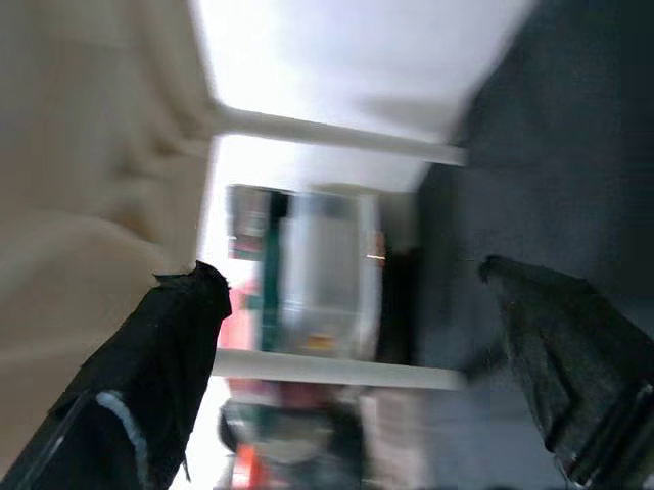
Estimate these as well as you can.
Question: What's the range from the camera to the point at (341,184)? A rough figure will do.
Answer: About 90 centimeters

Question: Which is farther from the spot the photo was taken from, the point at (286,212) or the point at (566,333)?
Answer: The point at (286,212)

Question: Of the point at (428,205) and the point at (593,451), which lies nearer to the camera?
Answer: The point at (593,451)

Question: Measure the point at (566,333) to the point at (593,451), straight line. A rough figure will do.
Answer: About 2 centimeters

